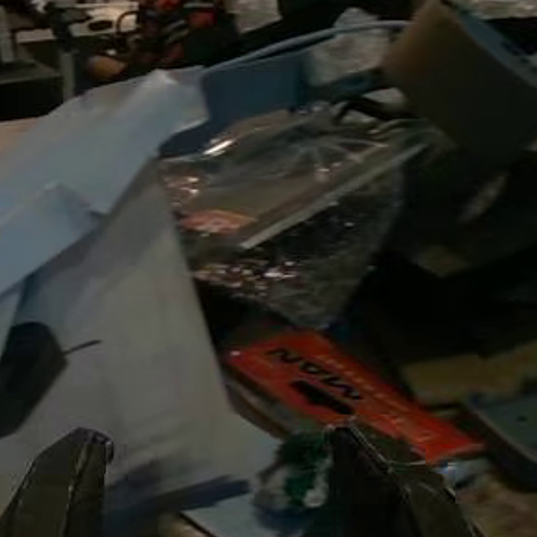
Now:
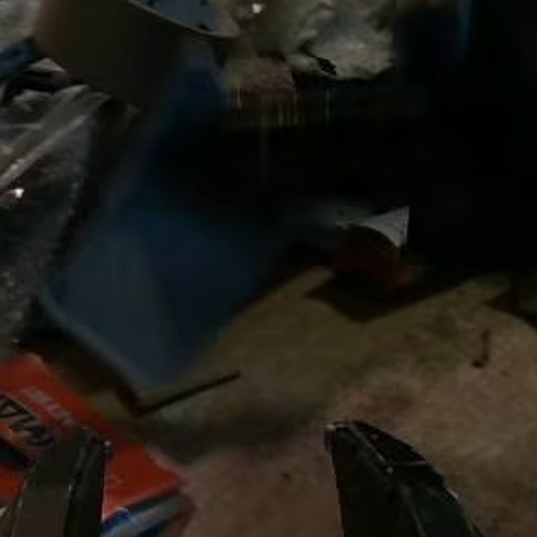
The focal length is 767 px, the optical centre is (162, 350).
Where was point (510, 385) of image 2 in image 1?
out of view
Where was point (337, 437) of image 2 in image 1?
on the gripper
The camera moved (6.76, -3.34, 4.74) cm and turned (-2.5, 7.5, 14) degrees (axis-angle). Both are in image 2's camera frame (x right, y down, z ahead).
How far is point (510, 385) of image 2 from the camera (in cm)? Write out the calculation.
In image 1: out of view, so can't triangulate
Estimated depth ≈ 23.5 cm
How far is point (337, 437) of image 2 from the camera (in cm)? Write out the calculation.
In image 1: it moves with the camera, so can't triangulate
Estimated depth ≈ 10.7 cm
